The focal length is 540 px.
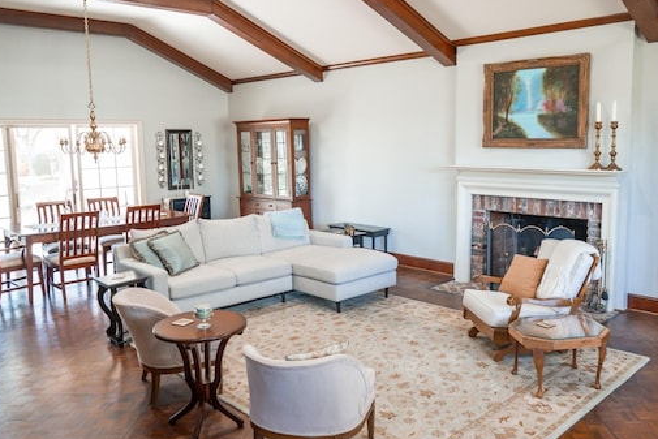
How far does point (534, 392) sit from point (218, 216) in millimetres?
7774

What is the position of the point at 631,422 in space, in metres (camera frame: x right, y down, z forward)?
(1.92, 1.29, 3.42)

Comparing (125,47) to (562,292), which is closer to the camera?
(562,292)

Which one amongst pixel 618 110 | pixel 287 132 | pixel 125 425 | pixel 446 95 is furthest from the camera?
pixel 287 132

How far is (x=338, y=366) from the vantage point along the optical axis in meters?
2.78

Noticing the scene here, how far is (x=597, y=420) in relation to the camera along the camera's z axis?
11.4 feet

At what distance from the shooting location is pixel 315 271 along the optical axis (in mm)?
5813

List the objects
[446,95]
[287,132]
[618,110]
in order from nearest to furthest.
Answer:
1. [618,110]
2. [446,95]
3. [287,132]

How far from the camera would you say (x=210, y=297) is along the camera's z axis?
550 centimetres

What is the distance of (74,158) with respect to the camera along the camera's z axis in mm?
8767

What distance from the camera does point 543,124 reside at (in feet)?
18.9

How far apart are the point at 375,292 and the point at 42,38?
244 inches

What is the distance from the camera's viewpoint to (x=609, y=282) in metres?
5.46

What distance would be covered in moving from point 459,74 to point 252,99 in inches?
177

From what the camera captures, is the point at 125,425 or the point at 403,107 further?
the point at 403,107

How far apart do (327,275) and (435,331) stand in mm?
1255

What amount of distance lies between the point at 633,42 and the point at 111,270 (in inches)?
275

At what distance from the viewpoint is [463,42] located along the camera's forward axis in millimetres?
6395

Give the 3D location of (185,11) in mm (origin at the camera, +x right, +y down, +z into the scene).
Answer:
(-1777, -2595, 6786)

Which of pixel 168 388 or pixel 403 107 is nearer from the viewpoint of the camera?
pixel 168 388

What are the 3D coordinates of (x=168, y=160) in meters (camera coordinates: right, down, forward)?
(-2.80, -1.03, 9.68)

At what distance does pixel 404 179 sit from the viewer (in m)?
7.48

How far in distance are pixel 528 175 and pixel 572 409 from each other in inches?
119
